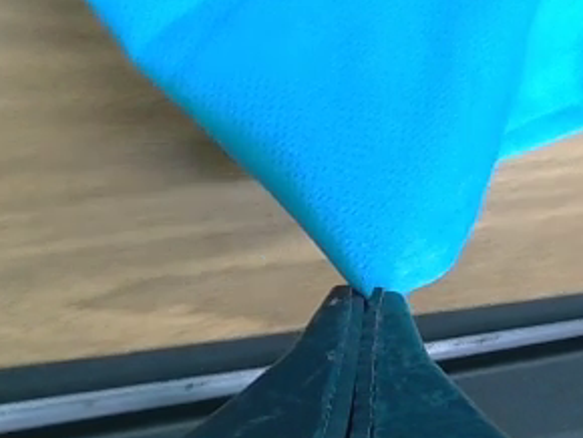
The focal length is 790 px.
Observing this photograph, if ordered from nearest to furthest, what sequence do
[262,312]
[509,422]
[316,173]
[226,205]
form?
[316,173], [226,205], [262,312], [509,422]

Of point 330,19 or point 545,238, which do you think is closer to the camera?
point 330,19

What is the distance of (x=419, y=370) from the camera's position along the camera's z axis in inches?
3.89

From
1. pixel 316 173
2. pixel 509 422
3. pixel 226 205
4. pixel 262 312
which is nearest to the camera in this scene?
pixel 316 173

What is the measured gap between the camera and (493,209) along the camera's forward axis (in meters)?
0.23

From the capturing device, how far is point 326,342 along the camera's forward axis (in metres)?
0.11

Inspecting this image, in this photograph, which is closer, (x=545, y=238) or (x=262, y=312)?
(x=262, y=312)

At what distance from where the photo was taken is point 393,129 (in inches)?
6.66

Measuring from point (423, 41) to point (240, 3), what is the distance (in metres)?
0.04

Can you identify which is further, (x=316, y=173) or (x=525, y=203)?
(x=525, y=203)

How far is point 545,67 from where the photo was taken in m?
0.20

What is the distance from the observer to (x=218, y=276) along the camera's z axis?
0.712 feet

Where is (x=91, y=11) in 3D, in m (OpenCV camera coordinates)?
(-0.042, -0.045, 0.175)

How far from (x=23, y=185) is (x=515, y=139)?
12.8 cm

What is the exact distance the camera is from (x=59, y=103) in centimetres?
18.3

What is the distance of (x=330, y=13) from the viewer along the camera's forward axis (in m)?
0.17

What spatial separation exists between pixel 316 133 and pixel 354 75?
0.052 feet

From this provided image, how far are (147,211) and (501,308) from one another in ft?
0.41

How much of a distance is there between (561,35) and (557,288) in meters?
0.10

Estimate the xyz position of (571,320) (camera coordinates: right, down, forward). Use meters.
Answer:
(0.101, 0.037, 0.273)

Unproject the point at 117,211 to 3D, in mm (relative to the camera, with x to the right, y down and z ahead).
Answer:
(-42, -2, 200)

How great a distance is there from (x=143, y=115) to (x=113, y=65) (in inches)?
0.54

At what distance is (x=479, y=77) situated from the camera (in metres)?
0.18
